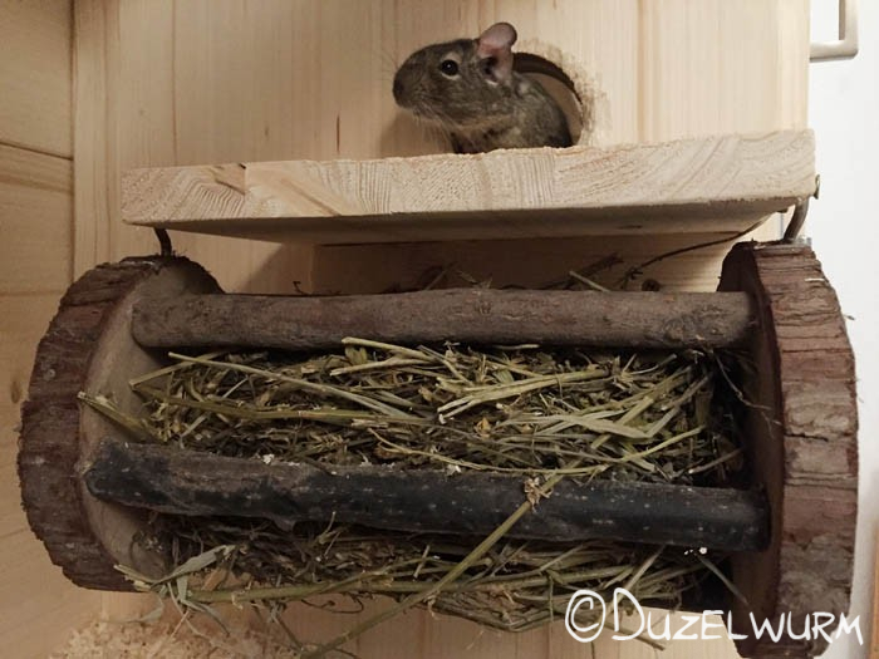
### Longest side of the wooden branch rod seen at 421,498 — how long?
235 mm

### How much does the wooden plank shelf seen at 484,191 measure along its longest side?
234 mm

